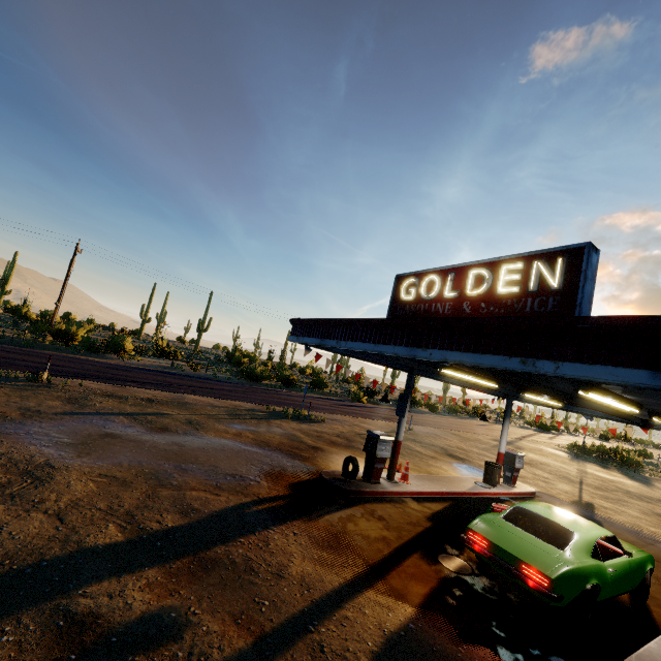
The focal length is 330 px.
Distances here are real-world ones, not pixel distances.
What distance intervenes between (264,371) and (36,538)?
87.4 ft

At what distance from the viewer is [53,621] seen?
370cm

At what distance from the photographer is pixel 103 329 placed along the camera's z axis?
2356 inches

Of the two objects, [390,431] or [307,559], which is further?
[390,431]

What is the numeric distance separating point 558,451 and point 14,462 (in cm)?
3897

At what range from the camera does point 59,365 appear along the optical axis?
17.8 meters

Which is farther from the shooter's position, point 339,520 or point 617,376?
point 339,520

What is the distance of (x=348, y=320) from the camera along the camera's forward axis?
8680 millimetres

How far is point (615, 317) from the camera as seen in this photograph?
393 cm

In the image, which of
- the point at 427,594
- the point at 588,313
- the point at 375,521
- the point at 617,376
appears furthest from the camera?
the point at 375,521

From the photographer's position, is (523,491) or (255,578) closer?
(255,578)

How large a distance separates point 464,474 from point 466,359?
12.5m

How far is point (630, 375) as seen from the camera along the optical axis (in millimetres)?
3744

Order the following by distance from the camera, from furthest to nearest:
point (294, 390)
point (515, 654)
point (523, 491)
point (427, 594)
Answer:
point (294, 390)
point (523, 491)
point (427, 594)
point (515, 654)

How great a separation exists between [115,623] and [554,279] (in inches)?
346

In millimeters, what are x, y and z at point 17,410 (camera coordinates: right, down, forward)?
(-9462, 2416, 9977)

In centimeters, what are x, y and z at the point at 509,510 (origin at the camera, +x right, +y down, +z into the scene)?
(399, 401, 735)

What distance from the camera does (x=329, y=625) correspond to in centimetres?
455

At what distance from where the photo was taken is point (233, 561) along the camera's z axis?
5.40 m

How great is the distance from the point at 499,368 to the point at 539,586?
393 cm

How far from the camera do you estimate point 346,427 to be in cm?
1934

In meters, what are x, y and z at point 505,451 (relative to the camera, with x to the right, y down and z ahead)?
(7.91, 5.48, 14.93)

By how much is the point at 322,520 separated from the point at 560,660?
4.56 m
